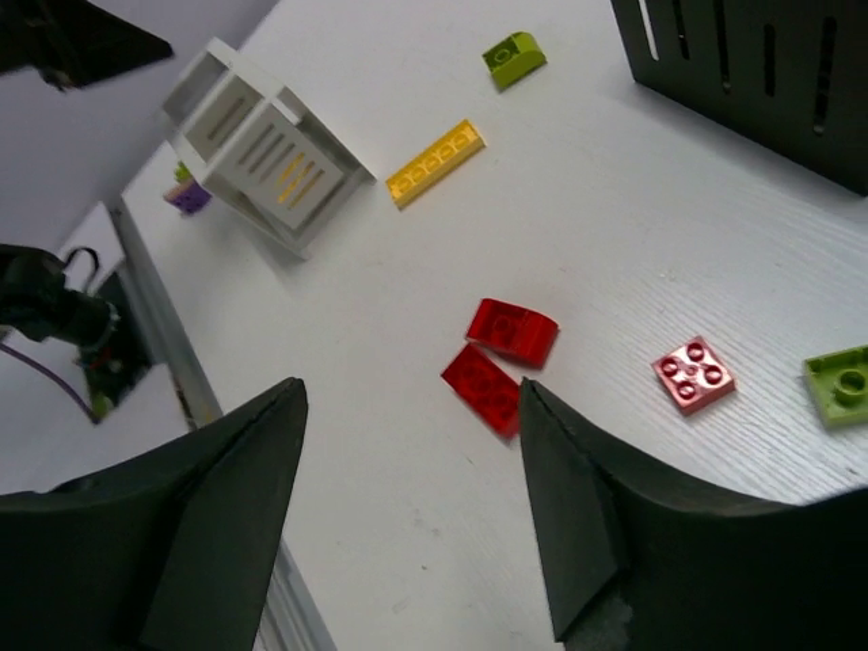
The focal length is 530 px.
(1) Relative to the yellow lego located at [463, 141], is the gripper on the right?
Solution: No.
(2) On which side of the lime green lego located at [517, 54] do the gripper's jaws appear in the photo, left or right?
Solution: Left.
